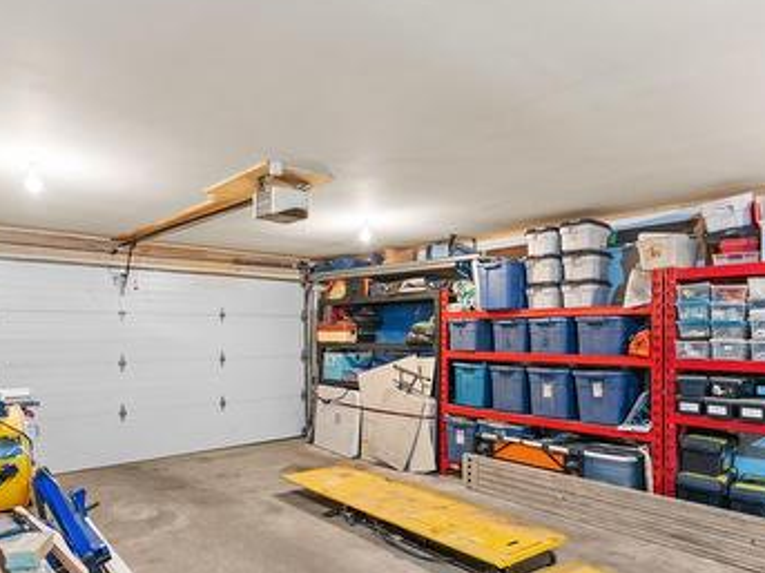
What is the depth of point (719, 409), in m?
3.713
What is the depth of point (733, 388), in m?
3.696
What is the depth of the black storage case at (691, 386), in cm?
387.0
